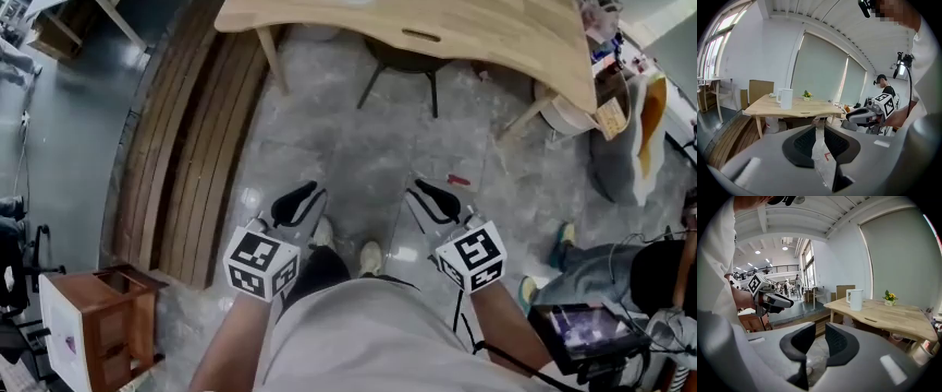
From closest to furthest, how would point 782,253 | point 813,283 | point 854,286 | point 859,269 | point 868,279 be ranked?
1. point 868,279
2. point 859,269
3. point 854,286
4. point 813,283
5. point 782,253

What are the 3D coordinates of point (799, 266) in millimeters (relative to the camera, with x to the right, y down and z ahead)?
(-2446, -3194, 6337)

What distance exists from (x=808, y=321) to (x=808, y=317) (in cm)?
17.7

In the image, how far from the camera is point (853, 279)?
1256 millimetres

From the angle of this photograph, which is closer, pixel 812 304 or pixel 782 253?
pixel 812 304

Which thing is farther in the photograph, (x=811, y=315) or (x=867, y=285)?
(x=811, y=315)

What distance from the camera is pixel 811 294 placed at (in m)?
2.85

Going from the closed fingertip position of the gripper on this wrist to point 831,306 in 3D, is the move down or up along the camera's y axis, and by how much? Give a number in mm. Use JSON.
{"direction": "down", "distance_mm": 144}

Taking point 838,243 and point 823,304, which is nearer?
point 838,243

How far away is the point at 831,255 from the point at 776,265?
6.67 meters

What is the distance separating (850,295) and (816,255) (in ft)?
9.01

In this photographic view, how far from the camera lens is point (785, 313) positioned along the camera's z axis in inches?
68.17

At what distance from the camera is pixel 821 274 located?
97.31 inches

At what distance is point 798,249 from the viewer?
4927 mm

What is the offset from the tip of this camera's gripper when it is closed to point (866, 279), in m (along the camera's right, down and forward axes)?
(0.953, -0.351, 0.880)

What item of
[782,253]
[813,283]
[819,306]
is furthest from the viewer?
[782,253]

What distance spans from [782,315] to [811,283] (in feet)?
11.06

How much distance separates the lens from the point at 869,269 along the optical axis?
2.917 ft

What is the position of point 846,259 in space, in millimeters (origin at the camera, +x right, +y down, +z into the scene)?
(700, -895, 1296)

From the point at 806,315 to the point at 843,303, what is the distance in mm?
1212

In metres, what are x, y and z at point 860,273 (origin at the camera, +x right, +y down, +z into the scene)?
(0.890, -0.438, 1.090)

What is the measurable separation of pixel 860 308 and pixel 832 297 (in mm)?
1414

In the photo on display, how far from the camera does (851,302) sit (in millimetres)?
664

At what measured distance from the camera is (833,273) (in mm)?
1834

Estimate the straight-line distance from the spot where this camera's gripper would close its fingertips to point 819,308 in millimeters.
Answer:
1991

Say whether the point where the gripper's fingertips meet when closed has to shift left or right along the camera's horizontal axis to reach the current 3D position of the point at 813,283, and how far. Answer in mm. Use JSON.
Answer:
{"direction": "left", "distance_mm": 447}

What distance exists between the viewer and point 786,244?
455.4 centimetres
